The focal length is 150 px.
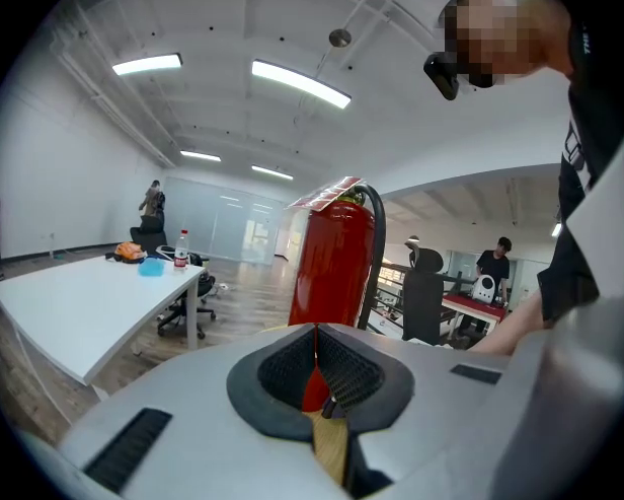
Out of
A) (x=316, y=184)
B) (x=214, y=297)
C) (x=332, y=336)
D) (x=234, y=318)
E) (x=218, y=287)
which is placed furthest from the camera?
(x=316, y=184)

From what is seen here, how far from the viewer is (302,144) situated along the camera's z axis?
12.611 feet

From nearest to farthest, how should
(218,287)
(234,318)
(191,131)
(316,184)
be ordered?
(234,318)
(218,287)
(191,131)
(316,184)

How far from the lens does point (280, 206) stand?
5438 mm

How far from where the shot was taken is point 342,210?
0.752 feet

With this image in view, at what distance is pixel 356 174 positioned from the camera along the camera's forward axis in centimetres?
332.3

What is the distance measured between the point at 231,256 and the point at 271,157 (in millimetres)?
3561

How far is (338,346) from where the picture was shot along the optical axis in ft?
0.285

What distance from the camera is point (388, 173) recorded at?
239.4 centimetres

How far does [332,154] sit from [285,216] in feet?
9.363

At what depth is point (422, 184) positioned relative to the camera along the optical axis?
69.48 inches

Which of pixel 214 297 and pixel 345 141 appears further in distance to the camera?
pixel 345 141

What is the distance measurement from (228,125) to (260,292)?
4.410m

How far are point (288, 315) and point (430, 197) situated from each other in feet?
16.704

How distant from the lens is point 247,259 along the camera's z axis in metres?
5.137

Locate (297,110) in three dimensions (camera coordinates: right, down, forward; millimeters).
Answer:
(-322, -2968, 2573)

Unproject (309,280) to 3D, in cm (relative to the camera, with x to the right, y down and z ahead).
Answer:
(-0.4, 5.0, 24.7)

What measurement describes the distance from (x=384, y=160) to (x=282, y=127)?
2645 millimetres

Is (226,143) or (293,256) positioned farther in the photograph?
(293,256)

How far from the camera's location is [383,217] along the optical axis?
0.641 ft

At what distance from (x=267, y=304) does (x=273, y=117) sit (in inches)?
158.31

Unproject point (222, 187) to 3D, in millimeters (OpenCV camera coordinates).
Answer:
(-3057, -2138, 4593)
